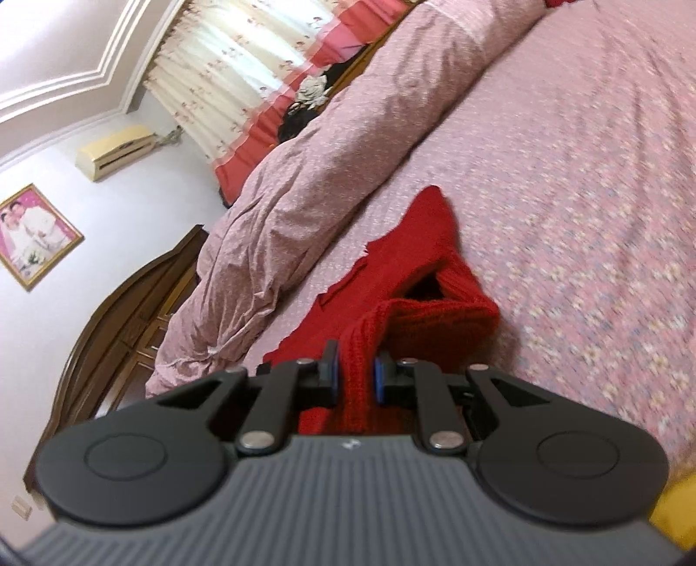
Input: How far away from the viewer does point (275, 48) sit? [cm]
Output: The camera sees point (275, 48) at a depth of 232.6cm.
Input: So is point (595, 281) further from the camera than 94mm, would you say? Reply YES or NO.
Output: YES
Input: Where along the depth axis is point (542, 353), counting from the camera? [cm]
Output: The z-distance from the camera to point (542, 353) is 18.1cm.
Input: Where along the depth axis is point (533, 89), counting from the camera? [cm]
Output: Point (533, 89) has a depth from the camera of 37.6cm.
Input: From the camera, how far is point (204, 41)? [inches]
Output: Seen from the camera, point (204, 41) lies at a depth of 86.5in.
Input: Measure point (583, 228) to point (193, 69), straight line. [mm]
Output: The actual distance between point (583, 228) and point (193, 69) is close to 3247mm.
